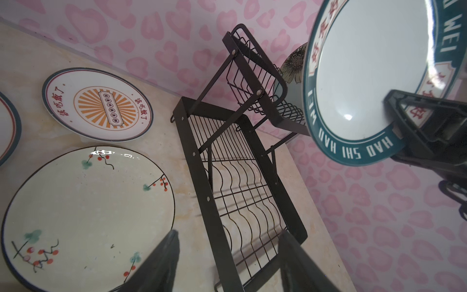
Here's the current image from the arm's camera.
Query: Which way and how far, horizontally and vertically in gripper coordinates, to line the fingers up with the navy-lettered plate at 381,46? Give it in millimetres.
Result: 167 millimetres to the right; 99 millimetres up
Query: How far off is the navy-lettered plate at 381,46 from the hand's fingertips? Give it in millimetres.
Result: 237 millimetres
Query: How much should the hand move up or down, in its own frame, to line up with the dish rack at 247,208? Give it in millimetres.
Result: 254 millimetres down
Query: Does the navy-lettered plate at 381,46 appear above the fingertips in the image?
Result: yes
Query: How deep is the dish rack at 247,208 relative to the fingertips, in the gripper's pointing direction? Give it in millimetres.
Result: 265 millimetres
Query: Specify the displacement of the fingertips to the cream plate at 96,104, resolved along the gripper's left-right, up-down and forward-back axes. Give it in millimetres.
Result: 261 millimetres to the left; 10 millimetres up; 275 millimetres forward
